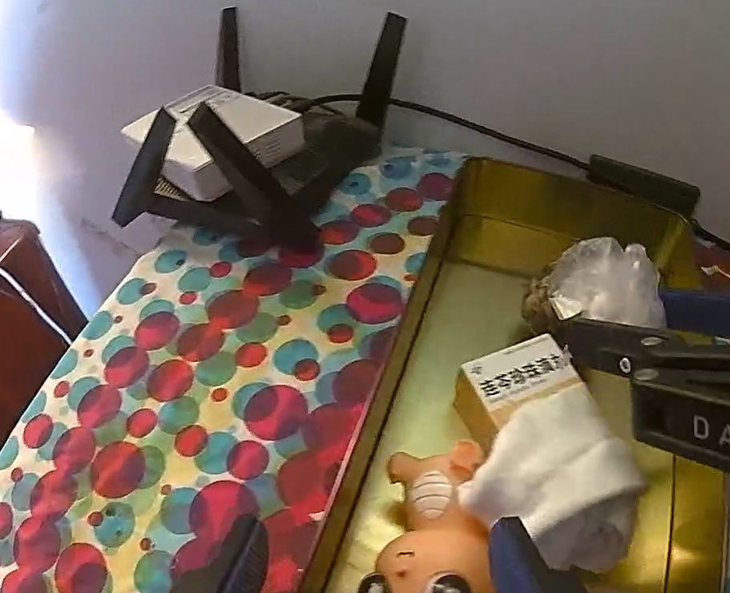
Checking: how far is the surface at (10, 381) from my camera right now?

73.2 cm

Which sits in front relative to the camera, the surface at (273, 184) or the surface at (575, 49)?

the surface at (273, 184)

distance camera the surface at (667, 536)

18.0 cm

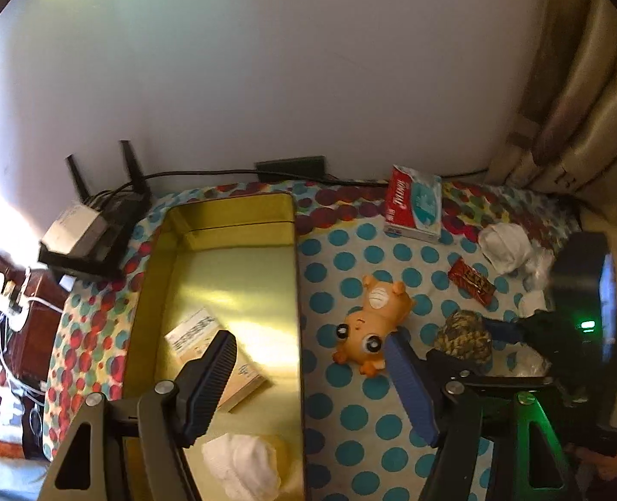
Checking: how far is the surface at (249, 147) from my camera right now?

33.9 cm

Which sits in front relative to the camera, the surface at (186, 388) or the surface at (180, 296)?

the surface at (186, 388)

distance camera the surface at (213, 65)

23.8 cm

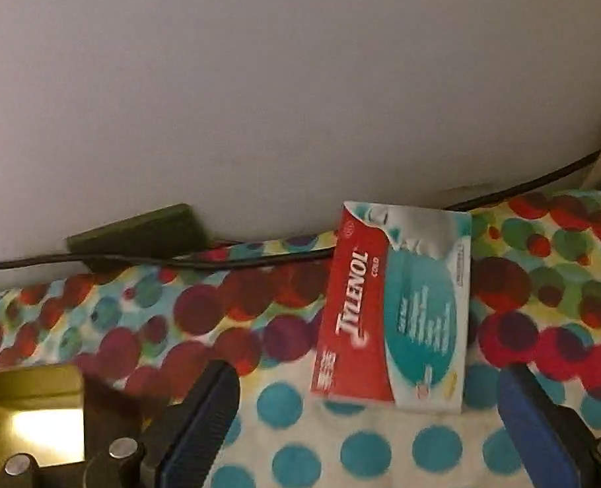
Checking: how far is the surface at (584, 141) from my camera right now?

20.5 cm

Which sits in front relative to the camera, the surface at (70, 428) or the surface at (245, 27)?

the surface at (245, 27)

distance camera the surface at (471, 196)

24.1 cm

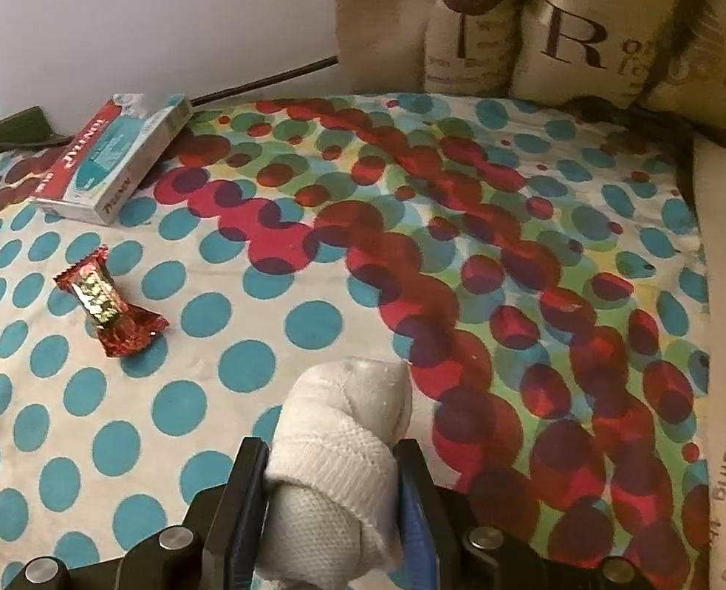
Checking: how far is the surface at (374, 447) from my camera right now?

10.0 cm

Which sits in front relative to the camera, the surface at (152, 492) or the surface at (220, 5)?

the surface at (152, 492)

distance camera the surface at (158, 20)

25.3 cm

